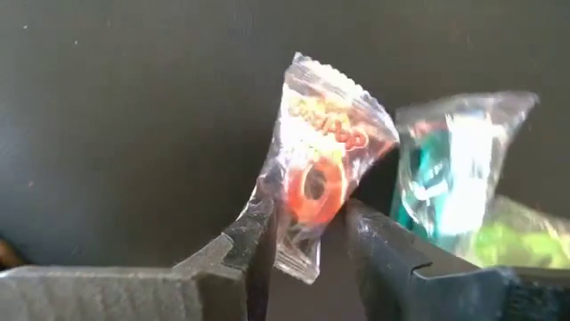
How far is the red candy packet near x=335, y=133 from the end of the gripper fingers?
About 0.03 m straight-line.
